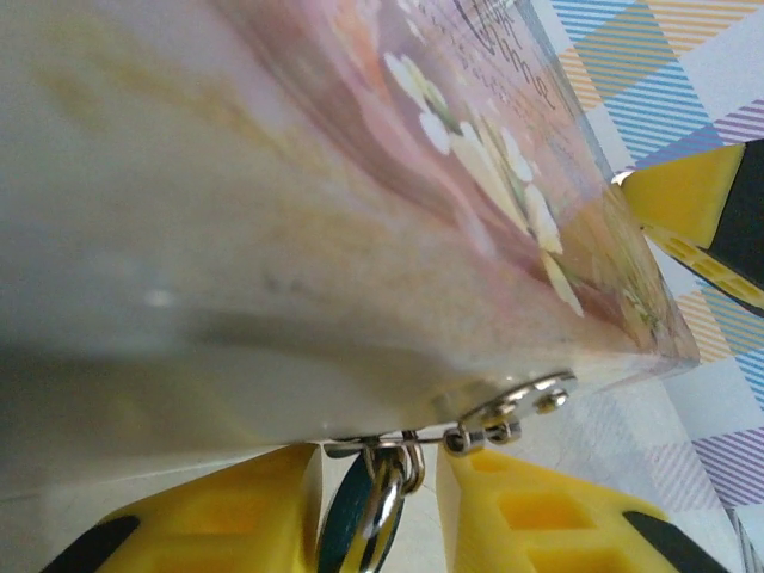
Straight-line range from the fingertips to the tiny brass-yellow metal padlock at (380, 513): 0.5 inches.
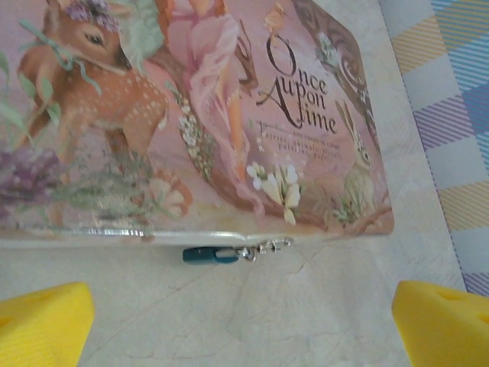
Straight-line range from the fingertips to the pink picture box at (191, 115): 3.0 inches.
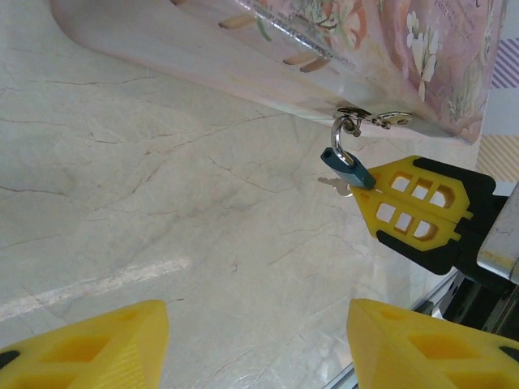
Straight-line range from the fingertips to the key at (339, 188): 7.5 inches.
